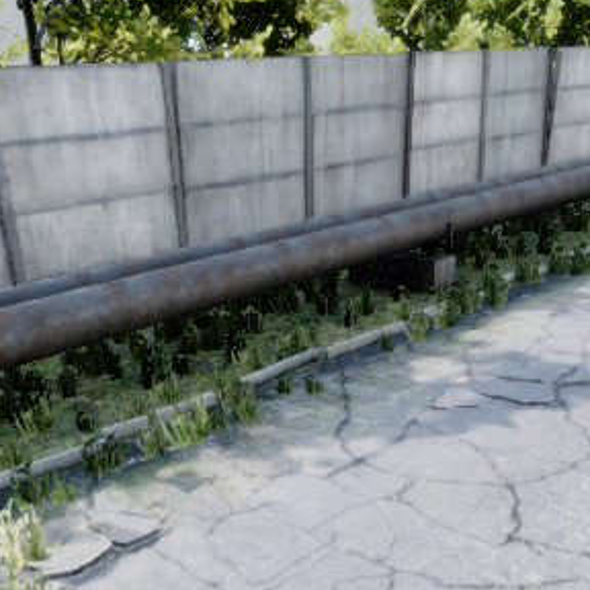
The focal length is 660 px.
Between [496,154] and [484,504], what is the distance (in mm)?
13696

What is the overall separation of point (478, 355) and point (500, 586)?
4.14 meters

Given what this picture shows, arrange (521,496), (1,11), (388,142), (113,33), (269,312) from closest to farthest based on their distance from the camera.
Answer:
(521,496) < (269,312) < (113,33) < (388,142) < (1,11)

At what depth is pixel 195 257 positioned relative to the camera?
27.8ft

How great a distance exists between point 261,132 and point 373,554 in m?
8.65

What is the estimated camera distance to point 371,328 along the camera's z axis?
9.06m

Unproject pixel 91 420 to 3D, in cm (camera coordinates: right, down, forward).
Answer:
(-211, 130, 642)

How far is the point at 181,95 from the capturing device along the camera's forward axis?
33.7ft

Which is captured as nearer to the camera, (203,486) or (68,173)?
(203,486)

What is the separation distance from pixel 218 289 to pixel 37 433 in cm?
258

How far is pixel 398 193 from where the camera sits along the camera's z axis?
14.6m

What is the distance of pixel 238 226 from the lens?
1155 centimetres

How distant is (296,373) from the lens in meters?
7.52

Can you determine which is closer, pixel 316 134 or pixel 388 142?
pixel 316 134

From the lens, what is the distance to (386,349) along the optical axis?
809 cm

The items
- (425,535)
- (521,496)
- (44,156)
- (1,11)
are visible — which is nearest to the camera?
(425,535)

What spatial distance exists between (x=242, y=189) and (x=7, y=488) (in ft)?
24.2

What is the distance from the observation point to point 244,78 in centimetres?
1115

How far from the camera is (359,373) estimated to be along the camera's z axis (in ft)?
24.4

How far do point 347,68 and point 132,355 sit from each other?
7376 mm

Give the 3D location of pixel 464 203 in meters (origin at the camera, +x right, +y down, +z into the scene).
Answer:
(2.49, -1.33, 11.02)

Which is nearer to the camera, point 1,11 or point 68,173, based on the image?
point 68,173

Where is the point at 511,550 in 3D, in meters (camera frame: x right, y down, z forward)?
(1.33, 1.62, 4.25)
